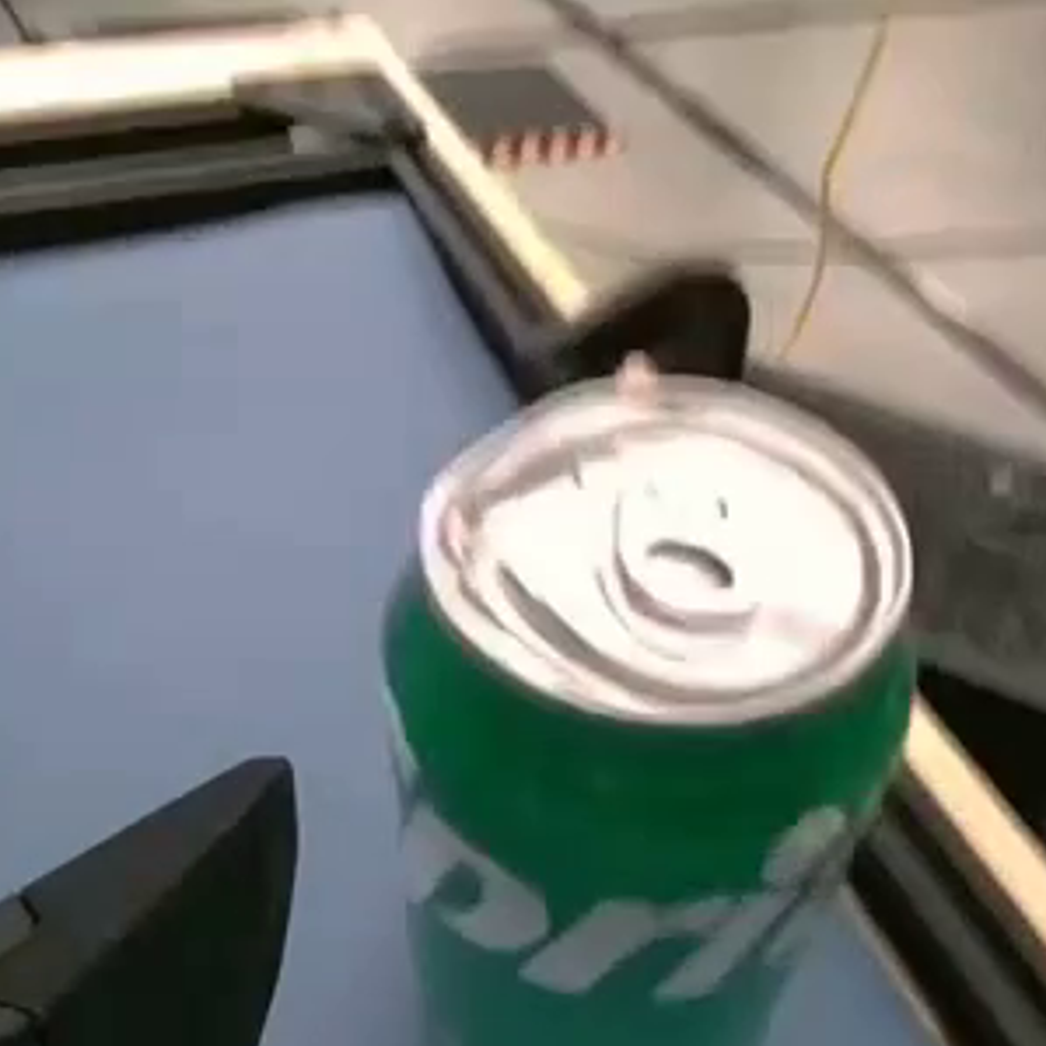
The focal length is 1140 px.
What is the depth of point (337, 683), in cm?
26.4
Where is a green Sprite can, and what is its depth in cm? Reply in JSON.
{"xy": [648, 652], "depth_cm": 11.6}
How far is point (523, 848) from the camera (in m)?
0.129
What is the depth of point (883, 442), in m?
0.797
